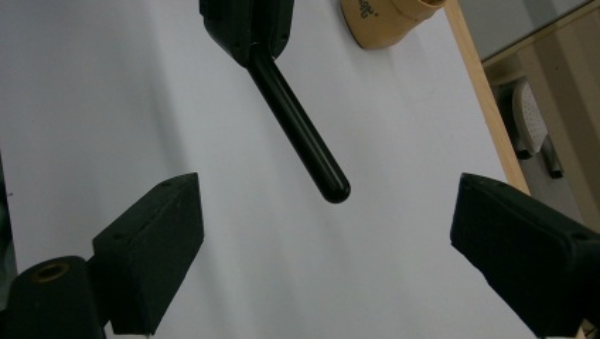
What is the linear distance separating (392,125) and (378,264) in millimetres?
147

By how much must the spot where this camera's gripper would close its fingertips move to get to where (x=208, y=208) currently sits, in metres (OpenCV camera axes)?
(-0.072, 0.021, 0.102)

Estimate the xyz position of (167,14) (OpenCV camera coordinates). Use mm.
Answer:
(-101, -119, 235)

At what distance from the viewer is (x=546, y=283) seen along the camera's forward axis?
6.6 centimetres

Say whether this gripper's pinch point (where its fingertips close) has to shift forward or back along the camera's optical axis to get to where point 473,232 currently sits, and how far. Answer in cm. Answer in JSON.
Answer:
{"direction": "back", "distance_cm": 2.4}

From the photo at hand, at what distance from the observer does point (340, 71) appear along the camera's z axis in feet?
1.024

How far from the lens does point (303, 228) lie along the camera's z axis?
24.6 centimetres

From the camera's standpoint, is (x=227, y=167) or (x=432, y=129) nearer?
(x=227, y=167)

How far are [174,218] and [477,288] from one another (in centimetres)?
35.8

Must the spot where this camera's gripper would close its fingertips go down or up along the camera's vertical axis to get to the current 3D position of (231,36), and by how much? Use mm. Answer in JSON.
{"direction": "up", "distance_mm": 59}

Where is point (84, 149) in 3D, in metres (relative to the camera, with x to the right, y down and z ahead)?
(-0.132, -0.012, 0.187)

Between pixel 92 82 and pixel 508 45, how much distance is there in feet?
5.082

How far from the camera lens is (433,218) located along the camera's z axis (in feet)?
1.066

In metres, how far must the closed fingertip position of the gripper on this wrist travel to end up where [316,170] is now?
0.011

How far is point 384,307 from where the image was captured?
265 millimetres

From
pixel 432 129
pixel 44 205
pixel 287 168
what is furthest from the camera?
pixel 432 129

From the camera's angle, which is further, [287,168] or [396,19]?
[396,19]

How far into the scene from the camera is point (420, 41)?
0.399 metres

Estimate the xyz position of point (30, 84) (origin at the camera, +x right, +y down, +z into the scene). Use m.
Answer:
(-0.160, -0.051, 0.182)

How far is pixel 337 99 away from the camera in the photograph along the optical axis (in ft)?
0.984

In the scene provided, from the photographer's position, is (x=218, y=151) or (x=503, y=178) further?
(x=503, y=178)

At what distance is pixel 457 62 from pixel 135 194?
437 mm

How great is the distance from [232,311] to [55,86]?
0.181 metres

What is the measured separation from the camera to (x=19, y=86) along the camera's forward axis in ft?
0.586

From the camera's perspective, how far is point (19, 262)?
0.530 ft

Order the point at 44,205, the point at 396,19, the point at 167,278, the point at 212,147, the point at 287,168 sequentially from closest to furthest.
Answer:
1. the point at 167,278
2. the point at 44,205
3. the point at 212,147
4. the point at 287,168
5. the point at 396,19

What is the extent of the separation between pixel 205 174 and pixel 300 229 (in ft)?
0.278
